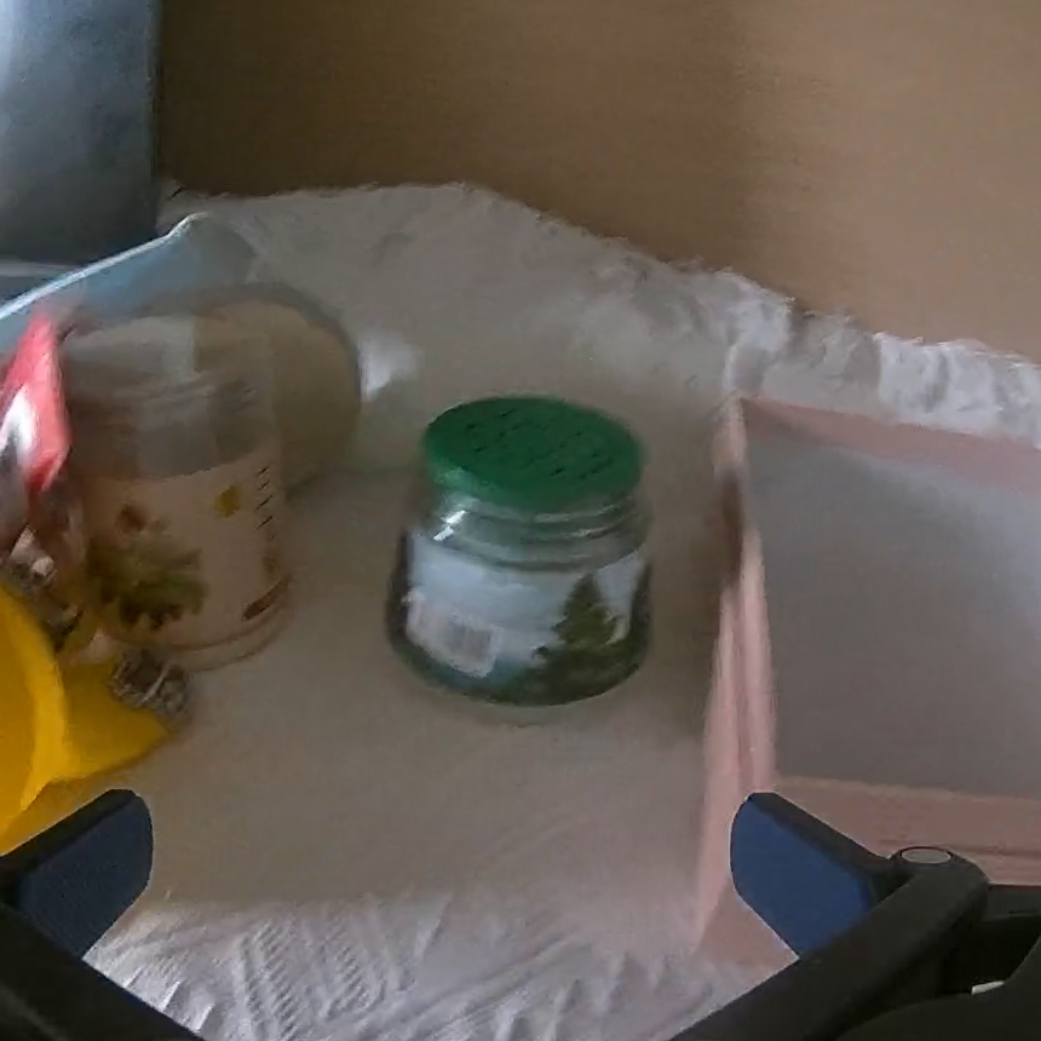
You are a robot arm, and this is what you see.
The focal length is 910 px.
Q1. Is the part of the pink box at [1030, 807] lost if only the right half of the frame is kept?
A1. no

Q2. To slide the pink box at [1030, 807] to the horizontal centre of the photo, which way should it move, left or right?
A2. left

